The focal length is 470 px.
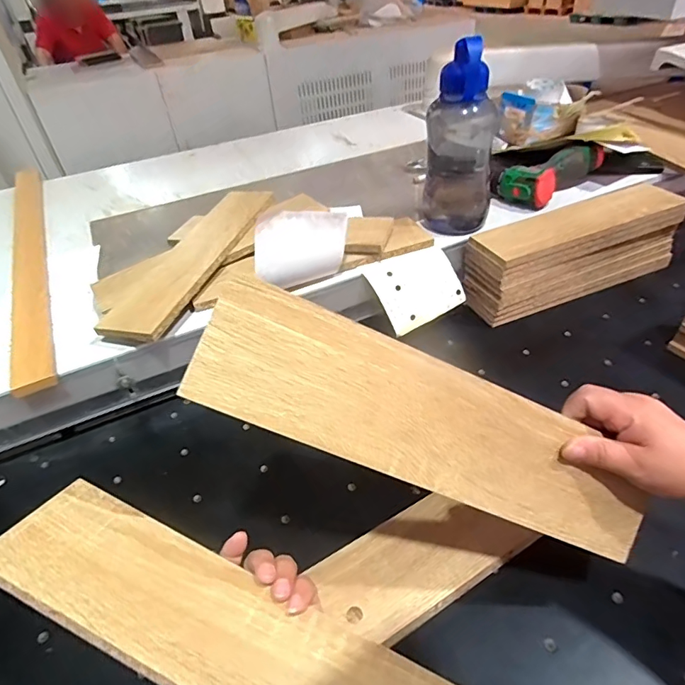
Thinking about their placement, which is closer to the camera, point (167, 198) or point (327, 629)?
point (327, 629)

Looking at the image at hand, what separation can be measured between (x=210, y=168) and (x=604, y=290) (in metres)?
0.824

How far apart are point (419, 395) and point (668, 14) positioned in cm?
110.4

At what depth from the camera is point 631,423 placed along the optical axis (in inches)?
13.64

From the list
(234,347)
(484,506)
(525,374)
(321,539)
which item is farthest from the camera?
(525,374)

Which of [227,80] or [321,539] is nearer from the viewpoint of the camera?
[321,539]

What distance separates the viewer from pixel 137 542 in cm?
37.0

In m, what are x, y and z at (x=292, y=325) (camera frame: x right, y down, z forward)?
(-0.033, -0.012, 0.320)

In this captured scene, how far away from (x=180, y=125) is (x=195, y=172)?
4.074ft

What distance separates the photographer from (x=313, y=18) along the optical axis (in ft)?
7.804

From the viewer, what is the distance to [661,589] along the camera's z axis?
439 millimetres

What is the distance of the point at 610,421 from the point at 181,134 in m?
2.174

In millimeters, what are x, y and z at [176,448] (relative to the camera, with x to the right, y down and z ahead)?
(-215, 138, 615)

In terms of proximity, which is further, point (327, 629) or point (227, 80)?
point (227, 80)

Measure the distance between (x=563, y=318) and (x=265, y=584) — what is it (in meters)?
0.603

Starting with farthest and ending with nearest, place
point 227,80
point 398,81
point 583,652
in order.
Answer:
point 398,81
point 227,80
point 583,652

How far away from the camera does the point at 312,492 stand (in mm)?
553

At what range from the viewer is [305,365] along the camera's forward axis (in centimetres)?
32.2

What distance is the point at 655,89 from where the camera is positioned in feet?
4.063

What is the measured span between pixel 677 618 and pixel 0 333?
83.5 cm

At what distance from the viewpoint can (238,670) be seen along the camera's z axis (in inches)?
12.33

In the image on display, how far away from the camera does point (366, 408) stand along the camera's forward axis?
1.092ft

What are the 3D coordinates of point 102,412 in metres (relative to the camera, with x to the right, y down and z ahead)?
(-0.320, 0.094, 0.636)
